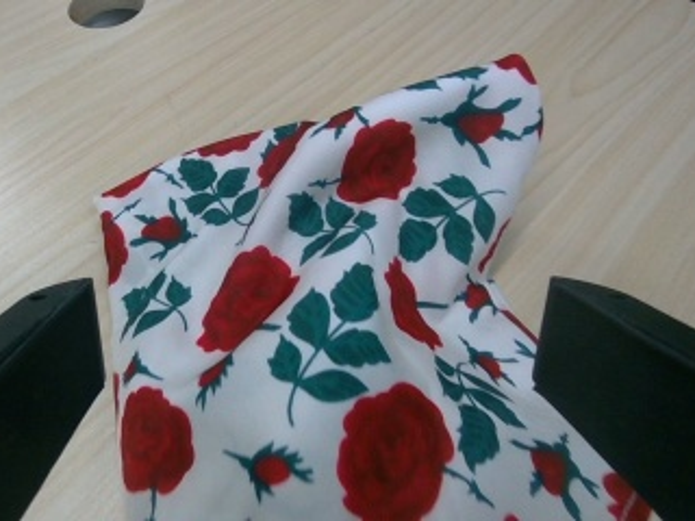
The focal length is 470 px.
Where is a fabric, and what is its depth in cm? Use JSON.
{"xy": [326, 398], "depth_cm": 11.7}
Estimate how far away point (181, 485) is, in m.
0.123
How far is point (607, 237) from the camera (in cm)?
21.1
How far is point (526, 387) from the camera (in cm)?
16.3
